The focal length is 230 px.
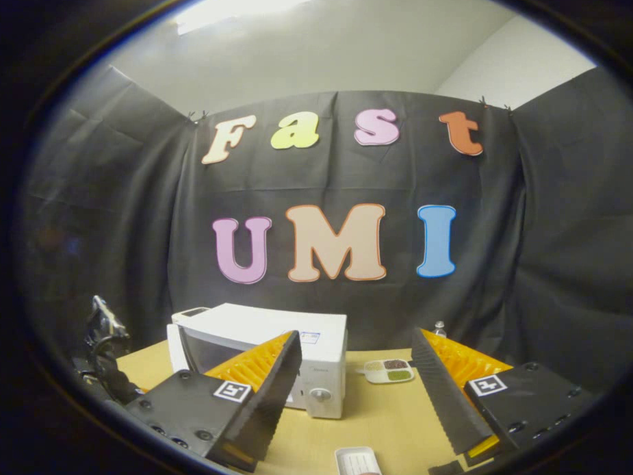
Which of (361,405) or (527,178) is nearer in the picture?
(361,405)

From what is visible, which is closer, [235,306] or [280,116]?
[235,306]

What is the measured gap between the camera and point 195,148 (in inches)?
37.44

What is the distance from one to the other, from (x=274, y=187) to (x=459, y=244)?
2.550 feet

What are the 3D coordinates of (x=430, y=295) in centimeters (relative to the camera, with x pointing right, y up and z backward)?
(42.8, -25.5, -73.6)

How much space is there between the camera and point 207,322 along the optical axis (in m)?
0.50

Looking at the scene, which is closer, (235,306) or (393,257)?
(235,306)

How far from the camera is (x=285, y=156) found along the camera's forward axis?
2.834 ft

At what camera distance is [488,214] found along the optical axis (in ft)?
2.22

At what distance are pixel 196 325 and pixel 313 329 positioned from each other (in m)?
0.31

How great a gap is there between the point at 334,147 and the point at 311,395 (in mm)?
926

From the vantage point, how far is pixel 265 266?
0.85 meters

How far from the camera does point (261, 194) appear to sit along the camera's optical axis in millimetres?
869

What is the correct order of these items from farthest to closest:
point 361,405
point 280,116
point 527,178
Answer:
1. point 280,116
2. point 527,178
3. point 361,405

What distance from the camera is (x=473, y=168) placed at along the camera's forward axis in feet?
2.31

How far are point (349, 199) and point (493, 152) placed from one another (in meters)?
0.71

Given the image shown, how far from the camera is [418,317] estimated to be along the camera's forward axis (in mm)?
741

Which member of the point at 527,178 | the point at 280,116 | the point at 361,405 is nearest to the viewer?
the point at 361,405

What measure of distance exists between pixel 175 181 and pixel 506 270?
1.65 metres

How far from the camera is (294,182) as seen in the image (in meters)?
0.85

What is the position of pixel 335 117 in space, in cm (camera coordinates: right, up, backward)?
(6.2, 60.1, -83.7)

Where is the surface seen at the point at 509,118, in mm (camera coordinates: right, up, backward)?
(925, 705, -607)

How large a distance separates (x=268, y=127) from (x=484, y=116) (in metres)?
1.05
